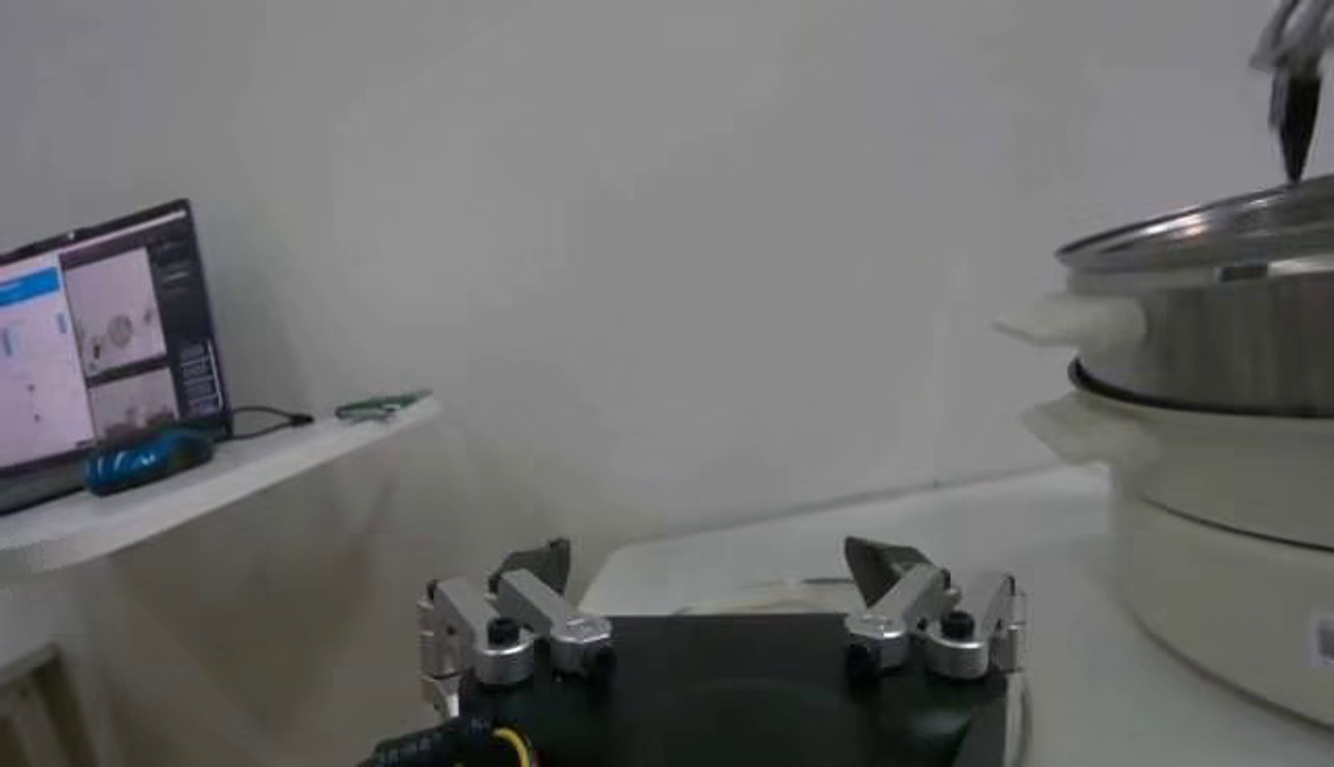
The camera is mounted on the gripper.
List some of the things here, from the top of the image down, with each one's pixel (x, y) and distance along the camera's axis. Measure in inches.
1. laptop: [107, 330], 28.5 in
2. white electric steamer pot: [1203, 338], 11.1 in
3. green object: [378, 407], 22.0 in
4. blue computer mouse: [171, 451], 18.8 in

